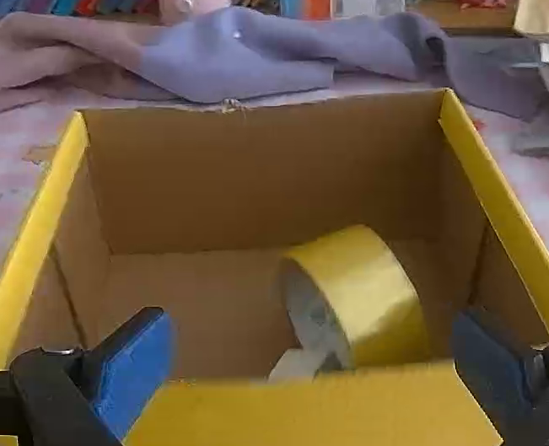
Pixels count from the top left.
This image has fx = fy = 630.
[request] How far does point <487, 34> lie from the point of view of this shot in cm? Tell me briefly.
[reply] Measured from the camera, point <487, 34> is 70.3 cm away.
[request] How far does point <179, 323> lie from the point of view of this shot in cm? Tell me briefly.
[reply] Measured from the camera, point <179, 323> is 40.0 cm away.
[request] How far does point <207, 432> lie from the point of view of this shot in cm? Tell me briefly.
[reply] Measured from the camera, point <207, 432> is 22.7 cm away.
[request] How far does point <390, 123> lie from the point of view of this shot in cm? Tell me briefly.
[reply] Measured from the camera, point <390, 123> is 39.1 cm away.
